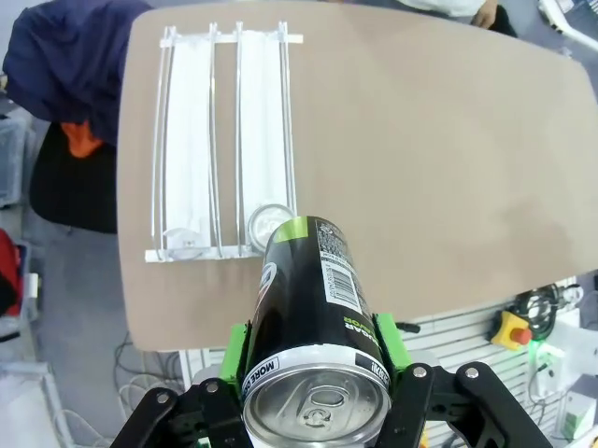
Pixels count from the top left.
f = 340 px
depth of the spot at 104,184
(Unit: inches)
37.0 in.
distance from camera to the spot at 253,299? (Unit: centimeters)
49.5 cm.
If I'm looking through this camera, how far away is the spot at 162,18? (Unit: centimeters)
49.6 cm.
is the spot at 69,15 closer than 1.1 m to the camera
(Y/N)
Y.
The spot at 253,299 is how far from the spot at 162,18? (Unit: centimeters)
51.9 cm.
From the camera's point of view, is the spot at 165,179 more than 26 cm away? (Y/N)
Y.
